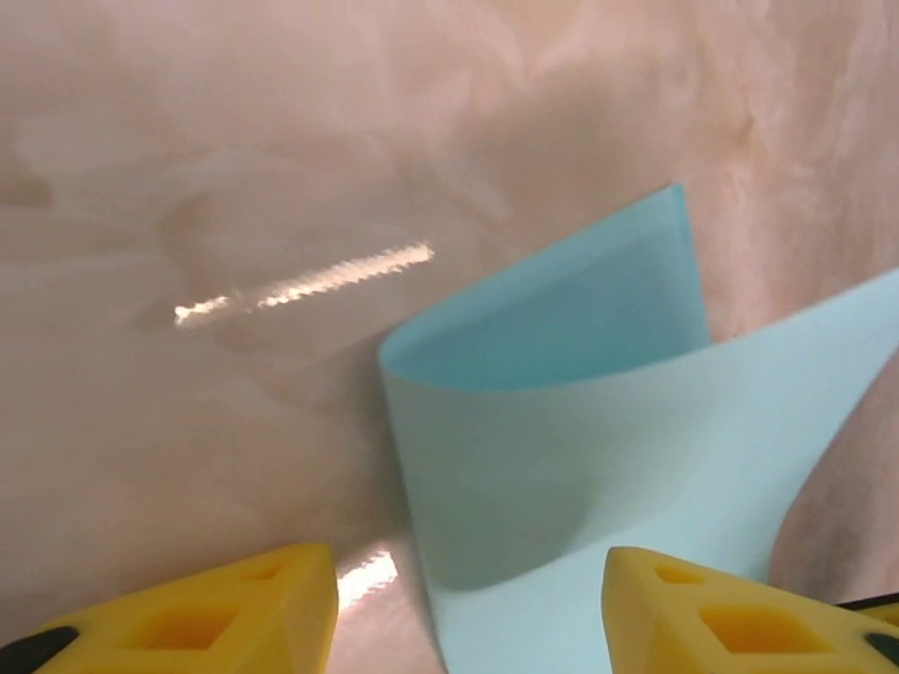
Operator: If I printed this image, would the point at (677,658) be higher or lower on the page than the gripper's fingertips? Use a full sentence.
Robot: The point at (677,658) is lower in the image.
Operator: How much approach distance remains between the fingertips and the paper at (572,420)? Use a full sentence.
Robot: The forward offset of the paper at (572,420) from the gripper's fingertips along the approach axis is 0.036 m.
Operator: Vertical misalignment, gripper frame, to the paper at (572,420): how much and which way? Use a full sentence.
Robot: In the wrist view, the vertical jog that puts the tool tip in line with the paper at (572,420) is 0.006 m up.
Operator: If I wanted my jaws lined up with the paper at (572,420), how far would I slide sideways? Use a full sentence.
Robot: The left/right displacement of the paper at (572,420) relative to the tool tip is 0.022 m to the right.
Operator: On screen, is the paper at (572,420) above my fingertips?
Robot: Yes.
